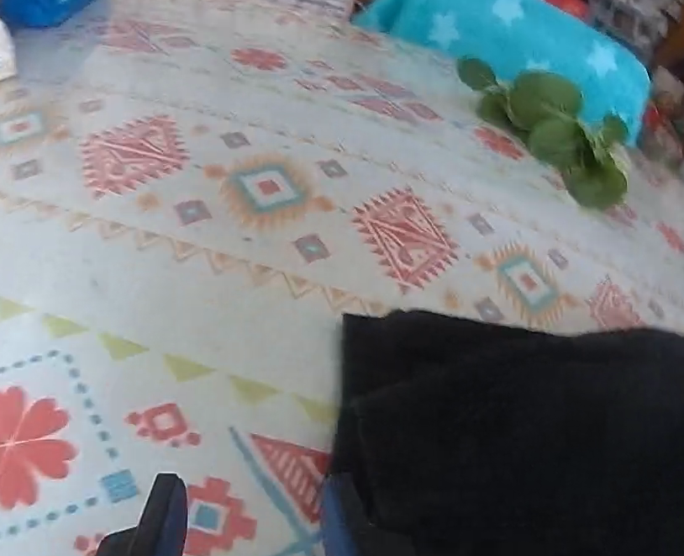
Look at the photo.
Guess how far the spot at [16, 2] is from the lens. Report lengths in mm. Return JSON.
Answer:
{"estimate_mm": 406}
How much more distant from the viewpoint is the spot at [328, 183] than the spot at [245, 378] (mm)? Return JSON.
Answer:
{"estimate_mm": 124}
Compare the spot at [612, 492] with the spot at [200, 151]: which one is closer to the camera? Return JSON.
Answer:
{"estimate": "spot at [612, 492]"}
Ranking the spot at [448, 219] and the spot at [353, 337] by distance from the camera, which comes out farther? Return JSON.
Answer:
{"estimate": "spot at [448, 219]"}
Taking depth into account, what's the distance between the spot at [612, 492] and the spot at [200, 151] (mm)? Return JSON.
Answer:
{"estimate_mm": 324}
